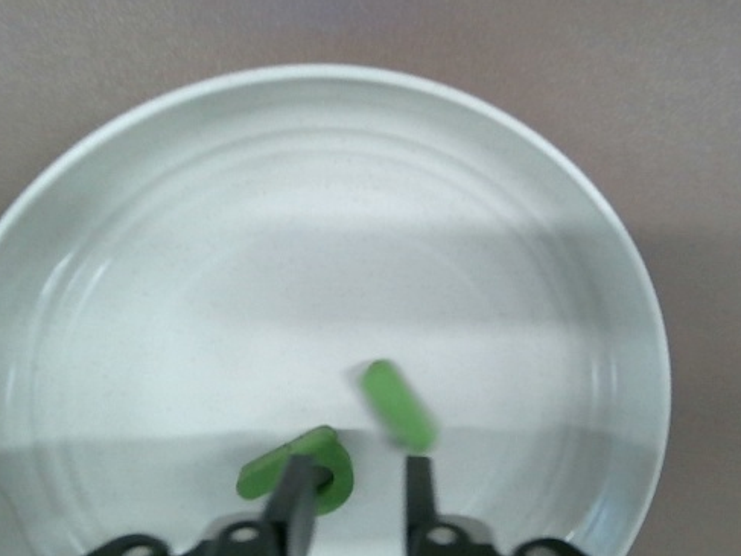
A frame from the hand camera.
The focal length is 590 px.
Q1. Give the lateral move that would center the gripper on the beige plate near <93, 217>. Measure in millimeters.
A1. left 71 millimeters

